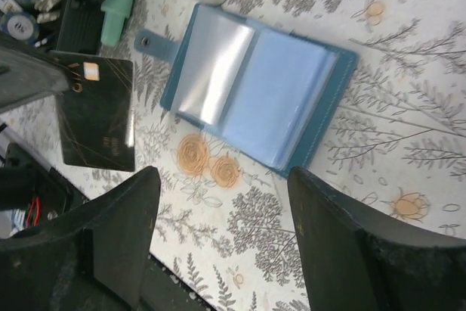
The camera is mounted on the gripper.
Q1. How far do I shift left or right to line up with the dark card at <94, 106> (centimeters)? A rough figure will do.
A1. left by 9 centimeters

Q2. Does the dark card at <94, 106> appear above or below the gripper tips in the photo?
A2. above

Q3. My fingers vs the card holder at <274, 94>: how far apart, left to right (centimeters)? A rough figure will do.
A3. right by 4 centimeters

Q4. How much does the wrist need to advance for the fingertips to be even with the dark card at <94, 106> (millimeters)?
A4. 71 millimeters

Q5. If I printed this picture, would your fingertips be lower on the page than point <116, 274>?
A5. no

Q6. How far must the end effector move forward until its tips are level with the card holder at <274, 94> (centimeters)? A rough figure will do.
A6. 10 centimeters

